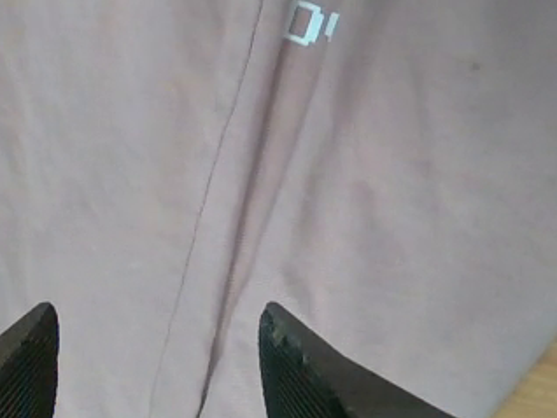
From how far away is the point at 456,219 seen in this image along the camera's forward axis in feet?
0.720

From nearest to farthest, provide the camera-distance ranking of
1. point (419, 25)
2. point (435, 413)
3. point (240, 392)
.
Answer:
point (435, 413) < point (419, 25) < point (240, 392)

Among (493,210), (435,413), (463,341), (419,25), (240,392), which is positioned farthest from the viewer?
(240,392)

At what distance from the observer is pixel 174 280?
0.281 metres

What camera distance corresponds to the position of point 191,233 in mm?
265

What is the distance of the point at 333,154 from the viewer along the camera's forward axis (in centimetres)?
22.2

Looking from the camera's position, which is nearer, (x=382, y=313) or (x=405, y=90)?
(x=405, y=90)

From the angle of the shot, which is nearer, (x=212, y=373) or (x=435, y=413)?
(x=435, y=413)

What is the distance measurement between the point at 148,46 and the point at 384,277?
4.44 inches

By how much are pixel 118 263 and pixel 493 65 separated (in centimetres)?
17.1

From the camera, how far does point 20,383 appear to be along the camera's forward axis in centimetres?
10.3

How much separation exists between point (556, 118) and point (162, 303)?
0.558 feet

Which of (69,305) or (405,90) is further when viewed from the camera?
(69,305)

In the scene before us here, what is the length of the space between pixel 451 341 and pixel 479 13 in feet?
0.372

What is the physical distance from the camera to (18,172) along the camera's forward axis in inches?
11.14

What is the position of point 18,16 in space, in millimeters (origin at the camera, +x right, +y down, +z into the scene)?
(-95, -71, 239)

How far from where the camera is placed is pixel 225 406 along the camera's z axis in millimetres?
309

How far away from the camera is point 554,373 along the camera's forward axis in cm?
23.6

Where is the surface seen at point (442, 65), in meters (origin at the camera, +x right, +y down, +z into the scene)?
(0.044, -0.039, 0.196)

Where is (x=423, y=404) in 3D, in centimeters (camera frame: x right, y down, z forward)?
(1.9, 2.6, 9.5)

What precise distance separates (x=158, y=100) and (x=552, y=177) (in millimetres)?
126

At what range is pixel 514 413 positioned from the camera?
0.250 metres

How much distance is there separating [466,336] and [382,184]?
63mm
